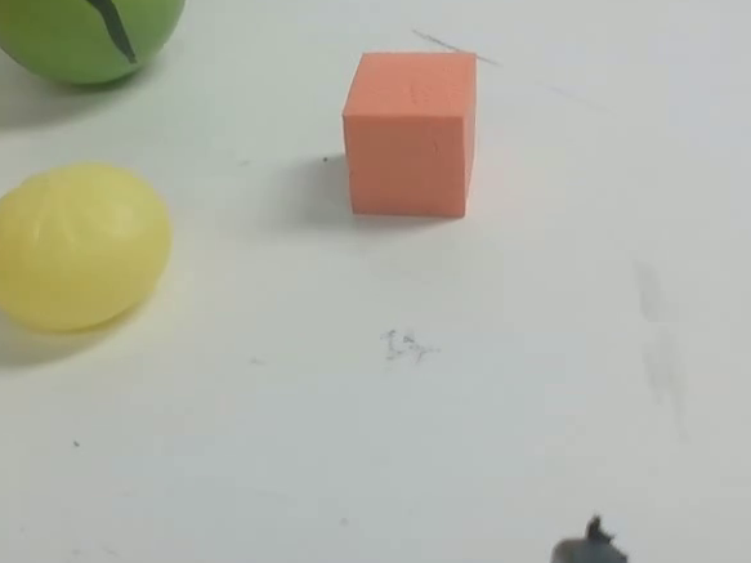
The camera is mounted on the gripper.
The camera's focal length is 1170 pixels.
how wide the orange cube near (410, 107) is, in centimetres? Maybe 3.5 centimetres.
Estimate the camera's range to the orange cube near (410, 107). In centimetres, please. Looks like 31.7 centimetres.
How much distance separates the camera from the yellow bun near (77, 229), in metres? About 0.305 metres from the camera.
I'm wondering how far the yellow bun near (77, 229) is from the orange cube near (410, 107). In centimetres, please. Just about 9.6 centimetres.
